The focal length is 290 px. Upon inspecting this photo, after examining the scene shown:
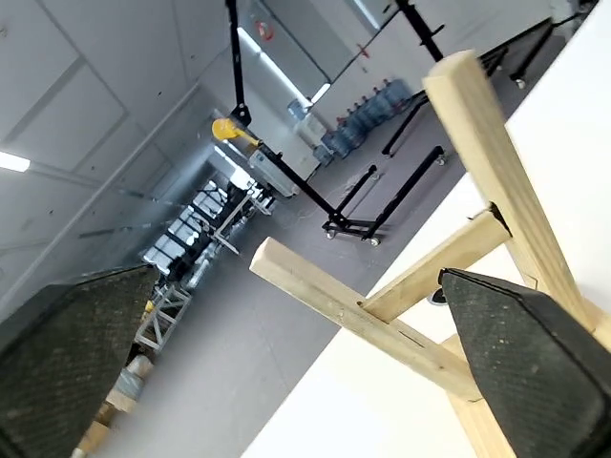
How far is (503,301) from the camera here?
67mm

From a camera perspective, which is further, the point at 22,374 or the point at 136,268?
the point at 136,268

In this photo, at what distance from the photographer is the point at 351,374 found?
1.319 feet

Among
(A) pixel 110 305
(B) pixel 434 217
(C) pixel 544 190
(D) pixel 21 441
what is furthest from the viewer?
(B) pixel 434 217

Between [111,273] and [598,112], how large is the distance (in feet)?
1.827

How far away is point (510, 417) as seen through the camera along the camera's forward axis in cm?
6.4

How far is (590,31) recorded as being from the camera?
1.644 ft

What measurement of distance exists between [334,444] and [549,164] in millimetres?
450

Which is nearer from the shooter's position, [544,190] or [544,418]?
[544,418]

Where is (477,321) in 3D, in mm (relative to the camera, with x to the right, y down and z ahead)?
(46, 19, 77)

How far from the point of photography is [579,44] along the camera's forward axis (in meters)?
0.504

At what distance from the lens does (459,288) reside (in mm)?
86

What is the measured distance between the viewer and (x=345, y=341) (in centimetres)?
45.8

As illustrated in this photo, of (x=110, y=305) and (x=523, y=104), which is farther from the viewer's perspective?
(x=523, y=104)

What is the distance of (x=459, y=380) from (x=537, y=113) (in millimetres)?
472

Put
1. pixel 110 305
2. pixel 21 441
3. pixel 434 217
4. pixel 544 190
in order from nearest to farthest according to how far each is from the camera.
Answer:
pixel 21 441, pixel 110 305, pixel 544 190, pixel 434 217

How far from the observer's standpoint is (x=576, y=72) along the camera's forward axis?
461mm

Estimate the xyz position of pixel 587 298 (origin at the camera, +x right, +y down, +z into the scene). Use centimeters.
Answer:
(23.7, 4.0, 24.2)

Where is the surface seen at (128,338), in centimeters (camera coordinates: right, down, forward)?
(-5.0, 2.5, 8.2)

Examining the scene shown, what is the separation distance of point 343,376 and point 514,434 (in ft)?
1.239

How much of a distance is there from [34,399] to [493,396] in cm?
9.6

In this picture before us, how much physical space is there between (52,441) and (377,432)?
33.5cm

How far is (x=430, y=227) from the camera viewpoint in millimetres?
481
